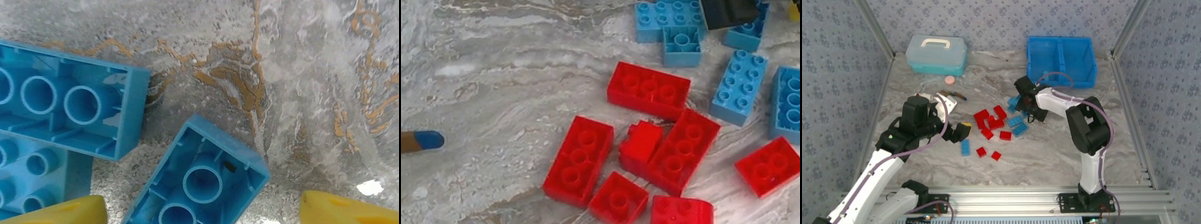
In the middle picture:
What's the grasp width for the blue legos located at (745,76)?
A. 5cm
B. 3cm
B
